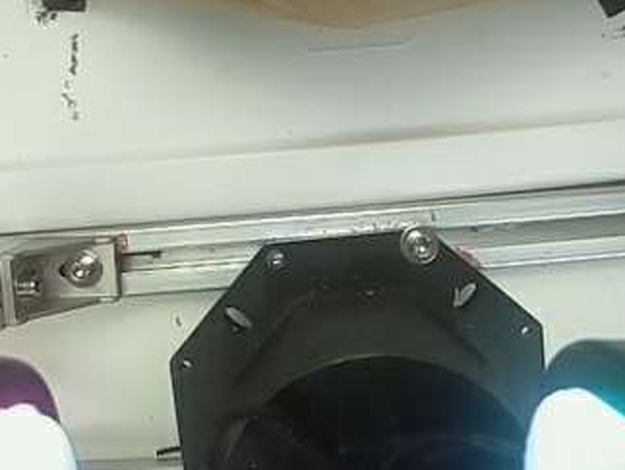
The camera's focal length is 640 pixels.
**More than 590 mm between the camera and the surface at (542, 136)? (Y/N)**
N

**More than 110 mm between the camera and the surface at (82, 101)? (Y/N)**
Y

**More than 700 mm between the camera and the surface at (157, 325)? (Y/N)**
N

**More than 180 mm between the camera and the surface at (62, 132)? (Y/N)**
Y

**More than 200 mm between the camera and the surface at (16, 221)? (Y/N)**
Y

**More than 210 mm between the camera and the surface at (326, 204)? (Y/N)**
Y

